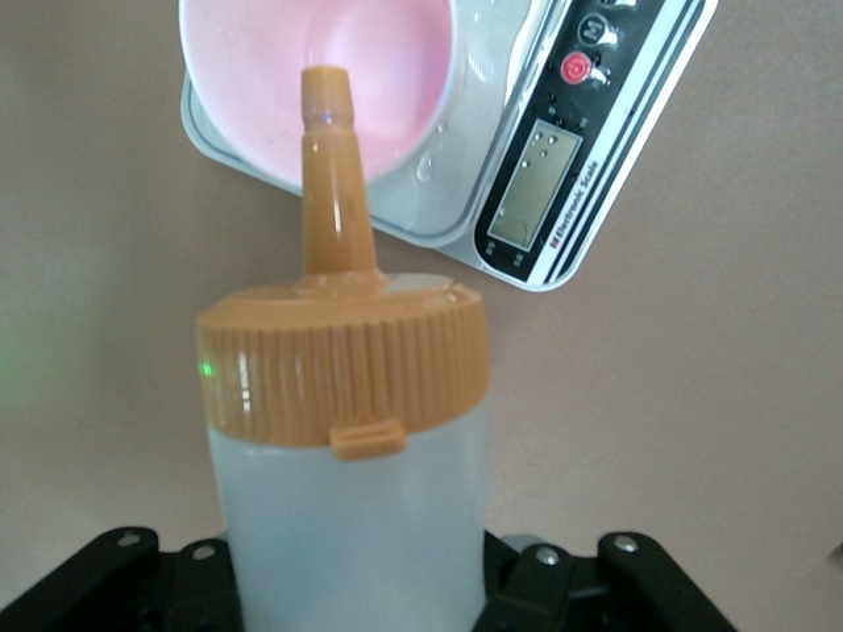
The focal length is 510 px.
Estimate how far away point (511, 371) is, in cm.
28.5
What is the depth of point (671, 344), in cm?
25.9
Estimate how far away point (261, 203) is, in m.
0.284
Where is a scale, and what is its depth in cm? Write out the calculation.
Pixel: (567, 82)
Edges: (458, 72), (636, 157)
Size in the image = sqrt((636 - 458)^2 + (157 - 72)^2) = 197 px
Actual size: about 8.3 cm
Depth = focal length * actual size / size in the image = 510 * 8.3 / 197 = 21.5 cm
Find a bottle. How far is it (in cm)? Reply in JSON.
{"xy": [344, 375], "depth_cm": 7.4}
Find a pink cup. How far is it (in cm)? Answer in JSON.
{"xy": [250, 49], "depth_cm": 14.6}
